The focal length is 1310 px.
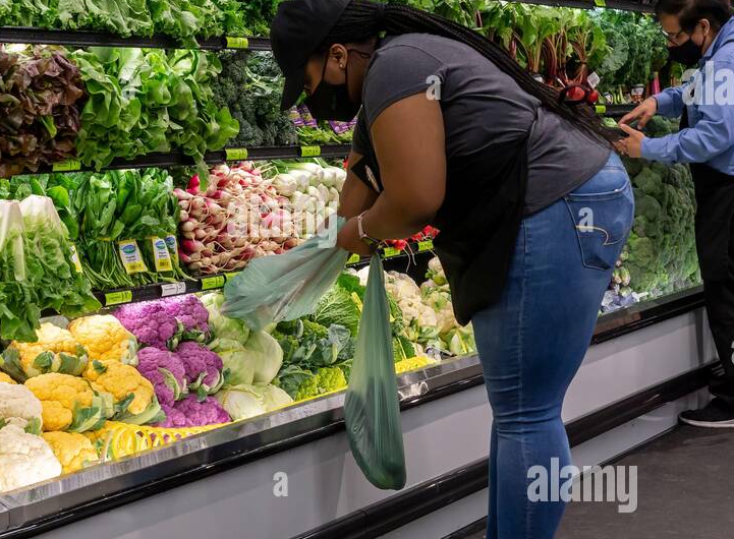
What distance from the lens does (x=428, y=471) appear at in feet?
15.6

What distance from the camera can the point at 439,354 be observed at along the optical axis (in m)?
5.50

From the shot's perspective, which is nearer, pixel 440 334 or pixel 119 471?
pixel 119 471

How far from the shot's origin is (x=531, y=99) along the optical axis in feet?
12.2

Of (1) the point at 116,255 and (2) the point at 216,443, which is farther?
(1) the point at 116,255

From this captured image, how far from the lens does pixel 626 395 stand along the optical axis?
622cm

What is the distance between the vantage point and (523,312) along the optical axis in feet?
12.0

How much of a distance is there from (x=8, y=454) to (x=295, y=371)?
57.5 inches

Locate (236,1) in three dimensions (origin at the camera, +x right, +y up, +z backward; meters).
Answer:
(-0.50, 1.02, -4.98)

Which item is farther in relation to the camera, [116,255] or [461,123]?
[116,255]

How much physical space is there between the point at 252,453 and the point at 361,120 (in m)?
1.04

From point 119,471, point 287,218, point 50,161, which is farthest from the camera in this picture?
point 287,218

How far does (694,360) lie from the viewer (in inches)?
275

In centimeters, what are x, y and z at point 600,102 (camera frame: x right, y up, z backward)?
(132, 95, -751)

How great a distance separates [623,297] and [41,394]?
3.63m

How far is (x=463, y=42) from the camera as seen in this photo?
381cm

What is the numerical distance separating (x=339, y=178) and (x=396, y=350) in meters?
0.91

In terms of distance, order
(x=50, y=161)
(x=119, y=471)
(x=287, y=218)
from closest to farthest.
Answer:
(x=119, y=471)
(x=50, y=161)
(x=287, y=218)

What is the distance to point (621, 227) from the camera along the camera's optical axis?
374 cm

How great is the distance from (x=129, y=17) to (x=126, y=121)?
0.38 meters

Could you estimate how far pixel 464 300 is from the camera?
3.78 metres

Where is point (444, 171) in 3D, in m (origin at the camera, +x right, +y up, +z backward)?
(0.20, 0.26, -3.43)

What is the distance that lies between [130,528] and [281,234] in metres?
1.96
